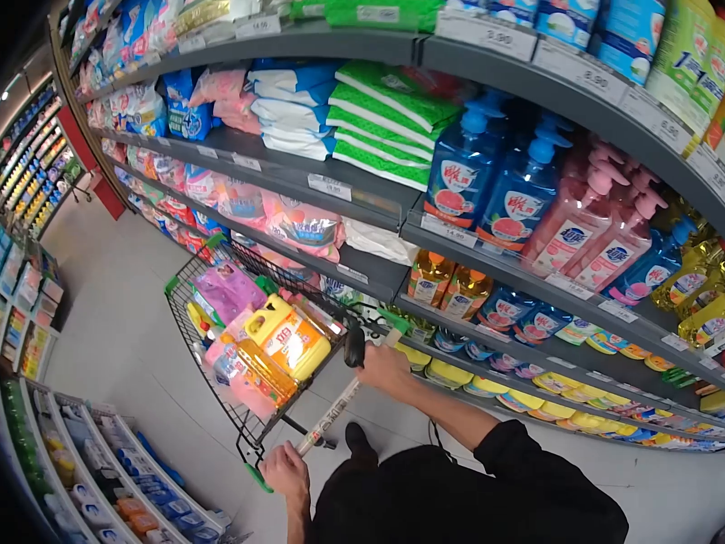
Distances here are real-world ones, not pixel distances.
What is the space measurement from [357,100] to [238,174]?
36.8 cm

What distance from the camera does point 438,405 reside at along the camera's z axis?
0.45m

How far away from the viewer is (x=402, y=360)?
531 mm

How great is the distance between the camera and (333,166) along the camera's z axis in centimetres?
60.0

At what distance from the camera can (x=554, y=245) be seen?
0.36 meters

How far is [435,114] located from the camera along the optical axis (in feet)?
1.30

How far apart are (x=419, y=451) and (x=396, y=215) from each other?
64.0 centimetres

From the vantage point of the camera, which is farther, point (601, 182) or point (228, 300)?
point (228, 300)

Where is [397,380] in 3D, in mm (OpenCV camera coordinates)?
(61, 203, 491)

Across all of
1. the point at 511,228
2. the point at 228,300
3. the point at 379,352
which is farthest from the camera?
the point at 228,300

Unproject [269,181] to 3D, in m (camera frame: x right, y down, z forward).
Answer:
(-0.215, -0.203, 0.587)

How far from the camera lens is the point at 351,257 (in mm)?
859

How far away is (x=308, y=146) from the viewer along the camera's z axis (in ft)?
1.91

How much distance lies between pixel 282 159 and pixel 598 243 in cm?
70.5

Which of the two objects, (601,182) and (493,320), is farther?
(493,320)

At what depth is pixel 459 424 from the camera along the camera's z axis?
0.41 m

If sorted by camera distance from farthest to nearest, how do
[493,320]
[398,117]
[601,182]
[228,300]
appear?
[228,300], [493,320], [398,117], [601,182]

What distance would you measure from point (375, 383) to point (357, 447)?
993mm

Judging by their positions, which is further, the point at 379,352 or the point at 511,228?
the point at 379,352

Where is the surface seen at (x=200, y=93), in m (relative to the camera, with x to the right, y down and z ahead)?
(-0.478, -0.492, 0.571)

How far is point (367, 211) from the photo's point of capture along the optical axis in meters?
0.52

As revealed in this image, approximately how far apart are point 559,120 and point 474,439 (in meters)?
0.54

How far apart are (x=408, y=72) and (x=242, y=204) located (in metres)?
0.62
